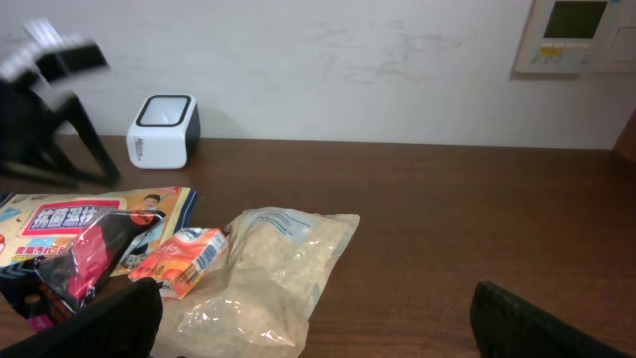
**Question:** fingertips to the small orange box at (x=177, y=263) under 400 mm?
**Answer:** Yes.

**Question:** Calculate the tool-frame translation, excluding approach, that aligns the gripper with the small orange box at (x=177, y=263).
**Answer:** 120 mm to the left and 110 mm down.

